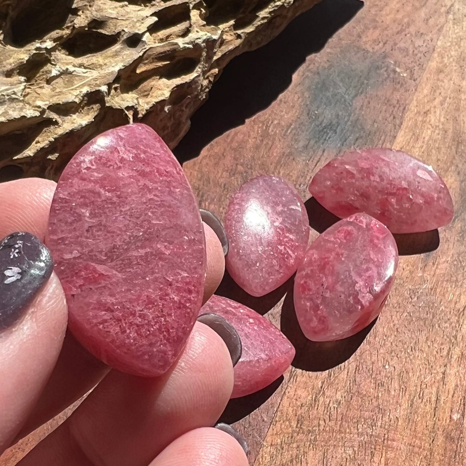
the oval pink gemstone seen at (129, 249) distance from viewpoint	5 inches
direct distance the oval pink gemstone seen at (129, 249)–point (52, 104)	2 inches
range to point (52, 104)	6 inches
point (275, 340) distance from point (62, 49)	3 inches
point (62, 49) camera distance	7 inches
